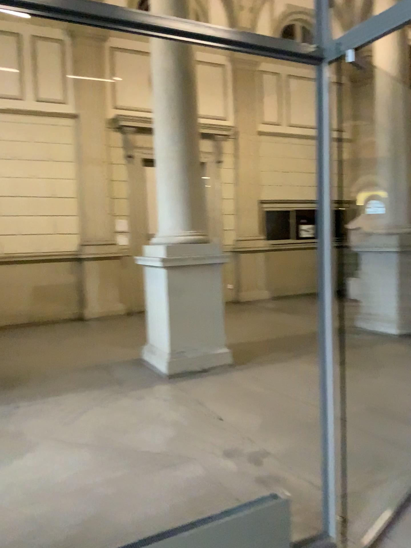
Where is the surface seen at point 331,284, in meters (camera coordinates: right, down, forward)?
(0.58, 0.06, 2.11)

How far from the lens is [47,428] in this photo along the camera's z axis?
12.2 ft

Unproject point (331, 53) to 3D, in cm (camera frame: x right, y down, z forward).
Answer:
(55, -97, 201)

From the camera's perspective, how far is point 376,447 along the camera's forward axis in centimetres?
320

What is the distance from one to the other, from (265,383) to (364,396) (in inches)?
37.8

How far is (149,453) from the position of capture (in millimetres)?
3229

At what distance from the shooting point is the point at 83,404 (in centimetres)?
421

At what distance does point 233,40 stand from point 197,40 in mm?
157

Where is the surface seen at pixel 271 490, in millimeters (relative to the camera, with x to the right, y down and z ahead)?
(390, 1297, 2713)

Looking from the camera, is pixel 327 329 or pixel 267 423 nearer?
pixel 327 329

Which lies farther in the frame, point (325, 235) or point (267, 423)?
point (267, 423)

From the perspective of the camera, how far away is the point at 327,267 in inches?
82.0

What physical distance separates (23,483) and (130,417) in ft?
3.73

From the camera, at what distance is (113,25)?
166 cm

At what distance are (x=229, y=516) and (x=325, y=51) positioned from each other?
2016mm

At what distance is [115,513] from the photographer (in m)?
2.53

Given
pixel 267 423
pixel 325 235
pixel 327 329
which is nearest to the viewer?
pixel 325 235

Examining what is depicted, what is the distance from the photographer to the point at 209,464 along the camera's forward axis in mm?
3051

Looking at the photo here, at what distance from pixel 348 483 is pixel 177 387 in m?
2.22

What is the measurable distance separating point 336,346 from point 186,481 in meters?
1.39

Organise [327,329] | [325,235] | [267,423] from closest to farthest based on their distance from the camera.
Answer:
[325,235] → [327,329] → [267,423]

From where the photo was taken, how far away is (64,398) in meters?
4.38
